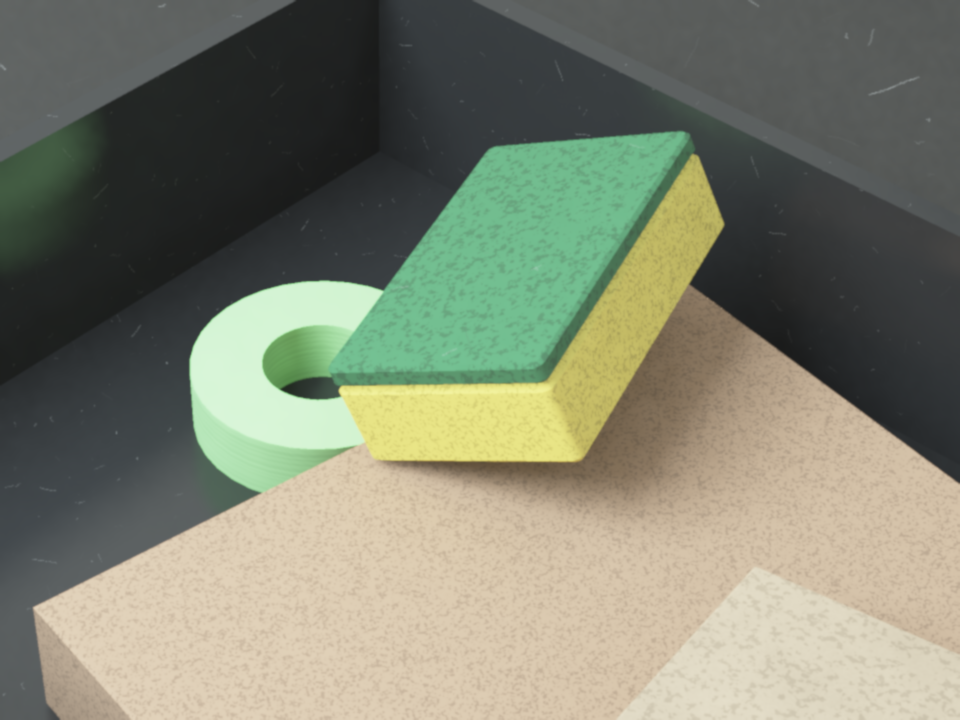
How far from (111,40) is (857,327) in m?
0.297

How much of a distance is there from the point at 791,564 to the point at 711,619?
0.203ft

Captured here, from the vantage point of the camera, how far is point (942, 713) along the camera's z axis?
494mm

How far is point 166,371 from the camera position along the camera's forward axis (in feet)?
2.204

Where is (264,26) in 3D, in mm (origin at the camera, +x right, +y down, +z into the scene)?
(-62, -97, 684)

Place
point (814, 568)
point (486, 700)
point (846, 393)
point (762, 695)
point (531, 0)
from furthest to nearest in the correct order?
1. point (531, 0)
2. point (846, 393)
3. point (814, 568)
4. point (486, 700)
5. point (762, 695)

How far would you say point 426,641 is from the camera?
1.795ft

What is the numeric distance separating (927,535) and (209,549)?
0.175 metres

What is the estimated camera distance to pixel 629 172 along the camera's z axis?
60.0 cm

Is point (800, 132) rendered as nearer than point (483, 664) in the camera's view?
No

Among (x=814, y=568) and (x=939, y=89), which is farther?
(x=939, y=89)

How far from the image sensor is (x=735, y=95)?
79.1cm

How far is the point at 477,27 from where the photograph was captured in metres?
0.696

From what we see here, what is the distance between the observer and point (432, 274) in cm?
59.6

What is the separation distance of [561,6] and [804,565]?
12.56 inches

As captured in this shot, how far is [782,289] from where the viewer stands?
0.663 meters

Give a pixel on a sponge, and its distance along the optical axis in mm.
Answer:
[530,301], 567 mm

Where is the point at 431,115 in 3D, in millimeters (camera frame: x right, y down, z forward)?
(-15, -76, 730)
